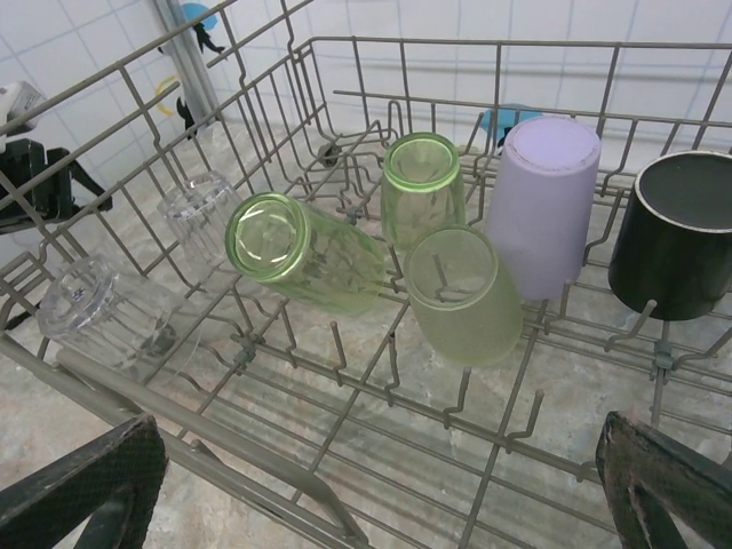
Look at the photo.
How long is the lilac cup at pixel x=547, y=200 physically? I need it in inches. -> around 5.9 inches
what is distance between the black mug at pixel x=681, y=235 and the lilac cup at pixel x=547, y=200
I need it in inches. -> around 3.3 inches
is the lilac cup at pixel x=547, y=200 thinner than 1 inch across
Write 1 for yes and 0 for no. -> 0
